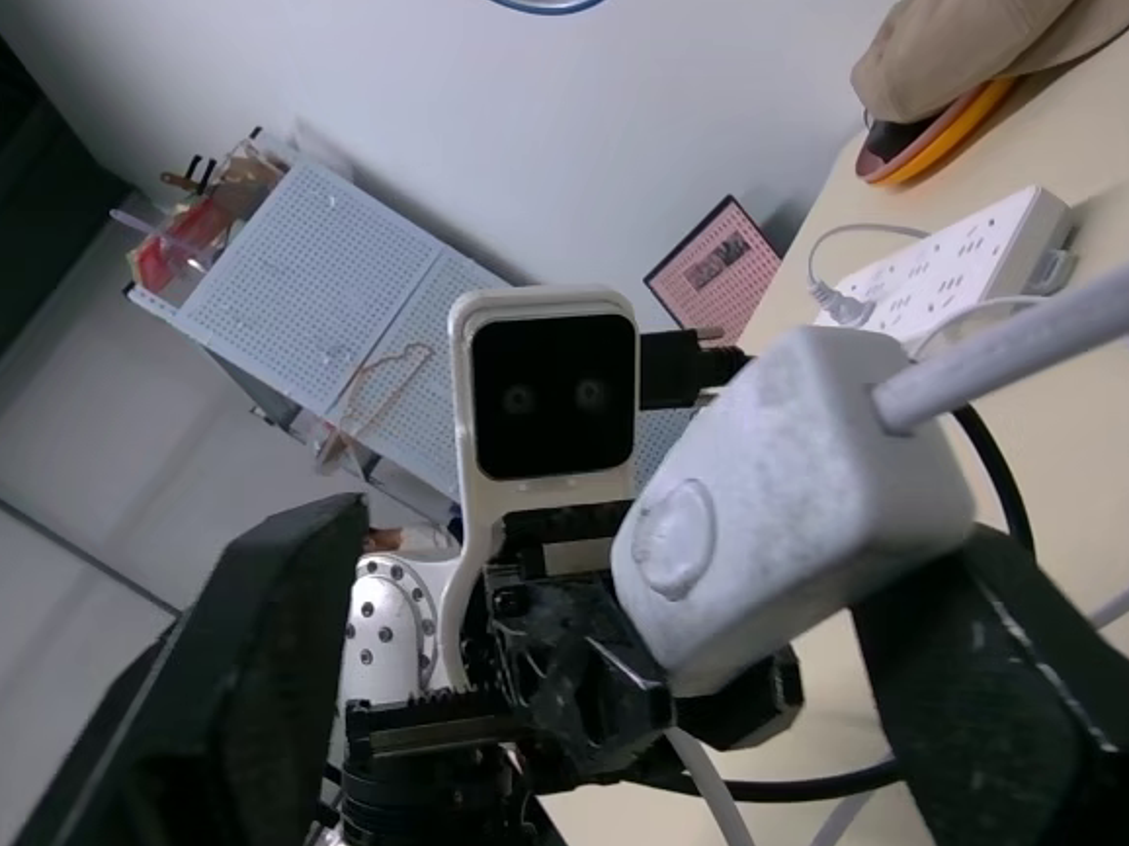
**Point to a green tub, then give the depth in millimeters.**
I don't see a green tub.

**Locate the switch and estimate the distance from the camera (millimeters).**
(x=780, y=503), 70 millimetres

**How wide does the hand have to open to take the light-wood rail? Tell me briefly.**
This photo doesn't show any light-wood rail.

